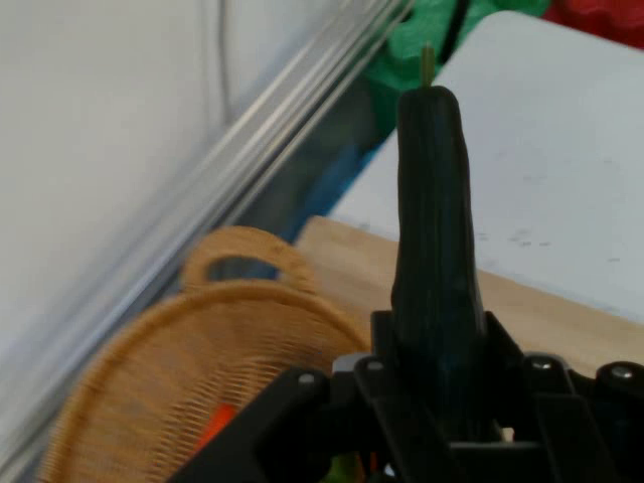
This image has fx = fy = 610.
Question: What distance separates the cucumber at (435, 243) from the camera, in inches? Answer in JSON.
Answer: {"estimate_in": 6.3}

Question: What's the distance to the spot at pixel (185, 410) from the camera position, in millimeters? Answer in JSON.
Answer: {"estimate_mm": 508}

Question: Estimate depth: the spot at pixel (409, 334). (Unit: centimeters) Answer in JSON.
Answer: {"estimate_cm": 15.4}

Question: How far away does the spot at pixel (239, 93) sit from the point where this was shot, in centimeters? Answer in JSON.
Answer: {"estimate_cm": 70.9}

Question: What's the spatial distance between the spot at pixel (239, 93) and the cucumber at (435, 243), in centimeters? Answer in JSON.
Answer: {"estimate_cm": 58.9}

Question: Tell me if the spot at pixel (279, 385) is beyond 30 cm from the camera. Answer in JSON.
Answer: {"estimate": false}

